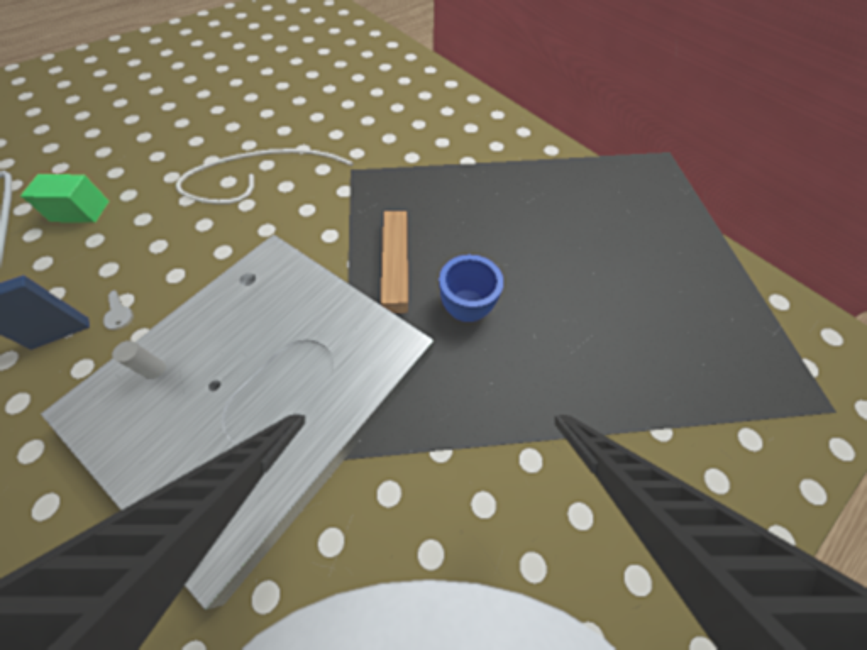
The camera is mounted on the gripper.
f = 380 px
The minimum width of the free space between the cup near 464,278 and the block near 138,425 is 1.1 inches.
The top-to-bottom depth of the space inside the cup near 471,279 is 1.3 inches.
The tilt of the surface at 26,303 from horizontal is 90°.
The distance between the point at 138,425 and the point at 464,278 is 9.7 inches.
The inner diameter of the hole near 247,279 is 0.5 inches.
